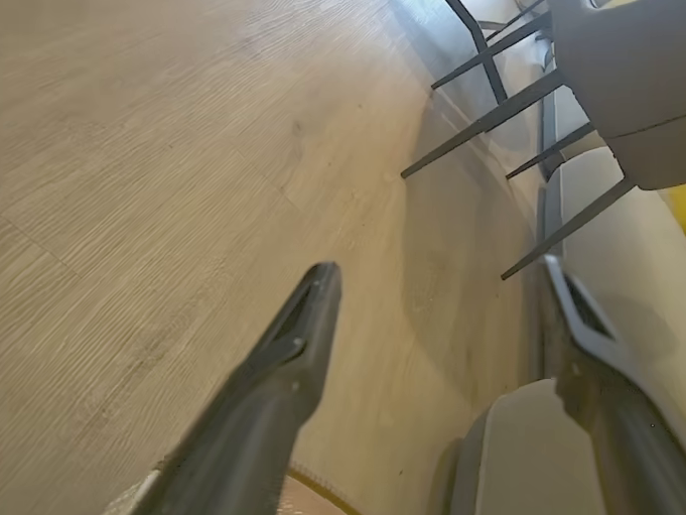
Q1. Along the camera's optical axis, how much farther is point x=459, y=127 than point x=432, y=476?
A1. ~0.66 m.

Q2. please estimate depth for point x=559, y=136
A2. ~1.82 m.

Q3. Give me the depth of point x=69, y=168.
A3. ~0.64 m.

